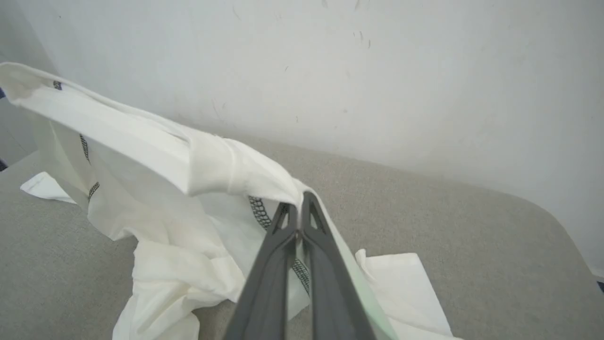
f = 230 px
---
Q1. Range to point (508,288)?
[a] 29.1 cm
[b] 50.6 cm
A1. a

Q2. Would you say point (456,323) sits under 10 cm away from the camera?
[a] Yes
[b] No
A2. b

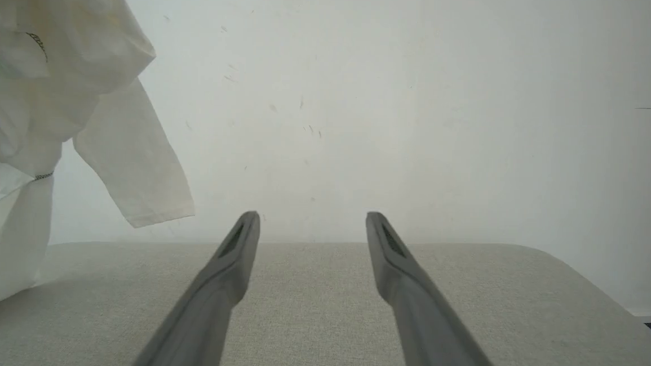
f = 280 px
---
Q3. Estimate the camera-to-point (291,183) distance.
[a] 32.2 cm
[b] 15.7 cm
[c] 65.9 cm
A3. c

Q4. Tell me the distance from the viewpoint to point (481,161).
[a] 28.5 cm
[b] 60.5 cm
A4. b

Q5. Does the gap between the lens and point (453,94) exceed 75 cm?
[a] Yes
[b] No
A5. b

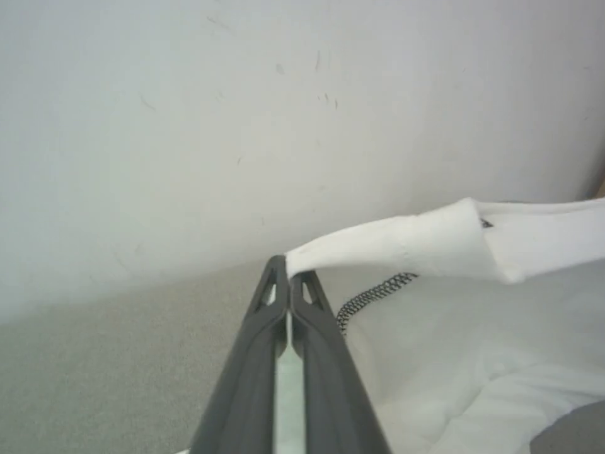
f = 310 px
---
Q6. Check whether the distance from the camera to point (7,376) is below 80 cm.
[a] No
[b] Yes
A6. b

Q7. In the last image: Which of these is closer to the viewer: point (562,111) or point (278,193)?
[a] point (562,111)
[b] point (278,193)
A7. b

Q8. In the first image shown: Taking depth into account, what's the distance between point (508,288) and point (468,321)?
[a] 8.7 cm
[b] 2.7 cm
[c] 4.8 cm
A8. a

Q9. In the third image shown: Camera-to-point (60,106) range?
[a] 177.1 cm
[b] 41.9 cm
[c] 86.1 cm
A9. b

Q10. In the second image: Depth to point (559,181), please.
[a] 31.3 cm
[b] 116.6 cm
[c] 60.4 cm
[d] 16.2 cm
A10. c

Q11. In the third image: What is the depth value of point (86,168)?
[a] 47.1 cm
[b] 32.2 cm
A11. a

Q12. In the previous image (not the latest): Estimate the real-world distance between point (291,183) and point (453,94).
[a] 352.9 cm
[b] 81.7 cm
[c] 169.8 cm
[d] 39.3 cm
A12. d

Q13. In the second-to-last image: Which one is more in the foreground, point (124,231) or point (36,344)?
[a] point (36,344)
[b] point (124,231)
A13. a

